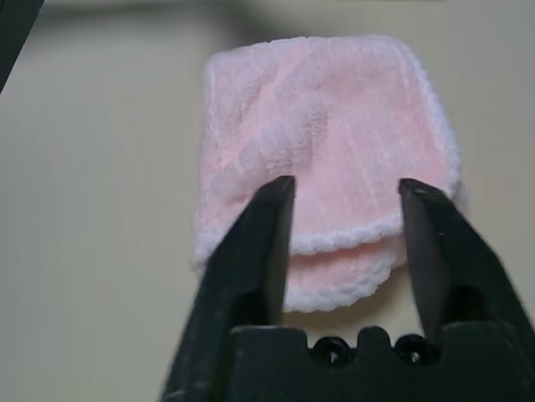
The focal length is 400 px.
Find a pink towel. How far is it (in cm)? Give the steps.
Position in the image: (339, 113)
Endpoints: (200, 166), (458, 179)
Span in the image = √((458 − 200)² + (179 − 166)²) = 258 px
Real span ≈ 13.9 cm
Distance from the camera = focal length × real span / span in the image = 400 × 13.9 / 258 = 21.6 cm
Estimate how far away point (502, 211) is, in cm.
25.2
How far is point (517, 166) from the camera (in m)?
0.28
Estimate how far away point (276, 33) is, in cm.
37.7
